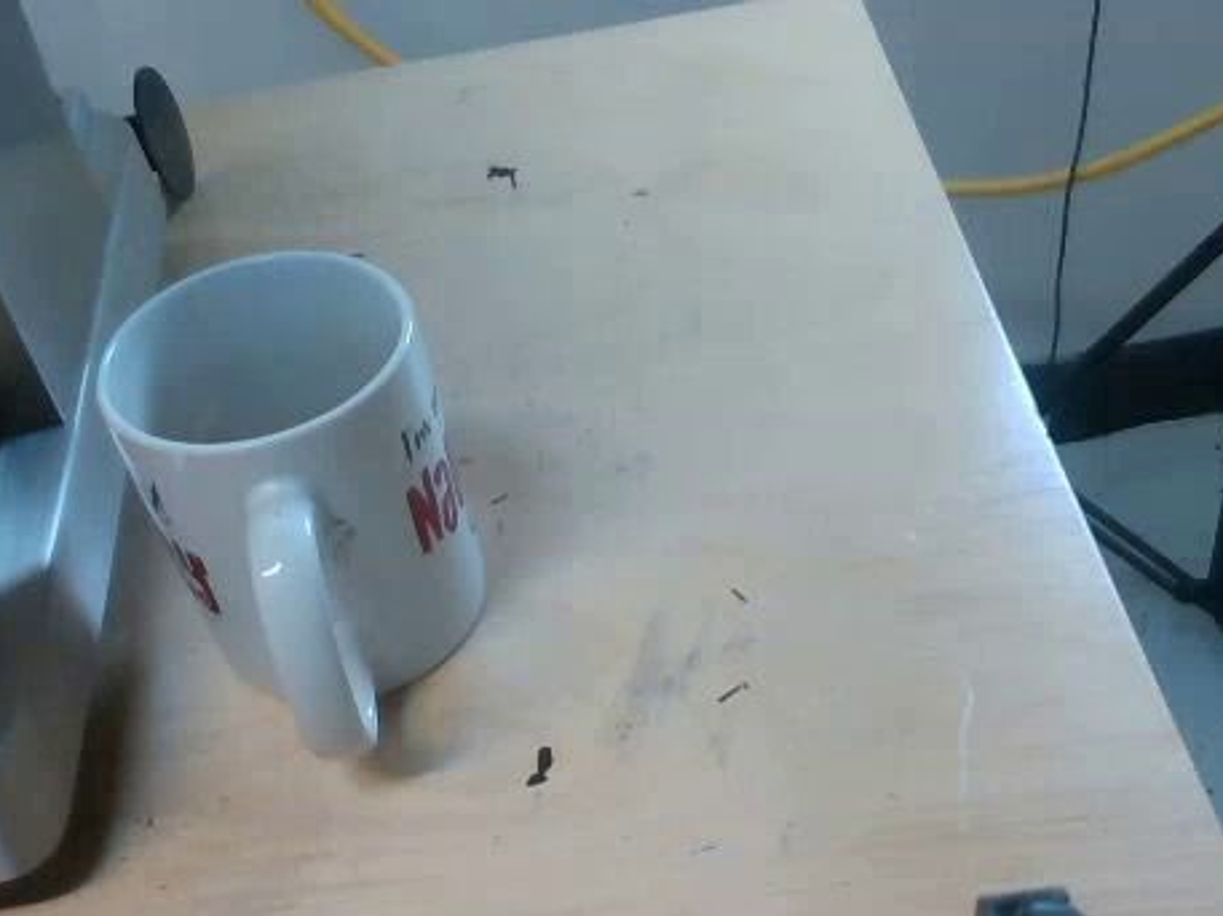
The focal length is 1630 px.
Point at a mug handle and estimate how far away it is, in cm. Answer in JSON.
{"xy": [322, 668], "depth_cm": 38.8}
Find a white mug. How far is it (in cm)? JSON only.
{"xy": [268, 395], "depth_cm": 46.3}
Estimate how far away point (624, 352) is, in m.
0.55
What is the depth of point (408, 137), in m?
0.66
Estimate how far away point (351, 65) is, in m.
1.16
